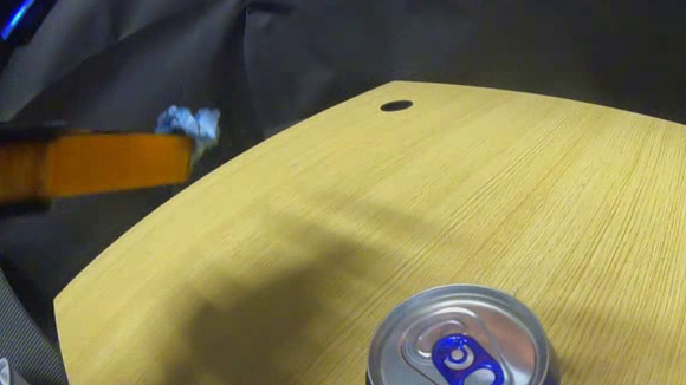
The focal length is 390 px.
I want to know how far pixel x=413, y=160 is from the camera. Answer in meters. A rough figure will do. 0.42 m.
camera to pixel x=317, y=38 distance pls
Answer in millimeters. 699 mm.
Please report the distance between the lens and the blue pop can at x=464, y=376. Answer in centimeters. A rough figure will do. 9 cm.
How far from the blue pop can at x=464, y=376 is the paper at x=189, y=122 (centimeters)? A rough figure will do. 22 cm.
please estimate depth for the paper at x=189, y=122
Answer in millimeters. 230 mm.
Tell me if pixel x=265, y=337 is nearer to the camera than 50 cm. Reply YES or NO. YES.
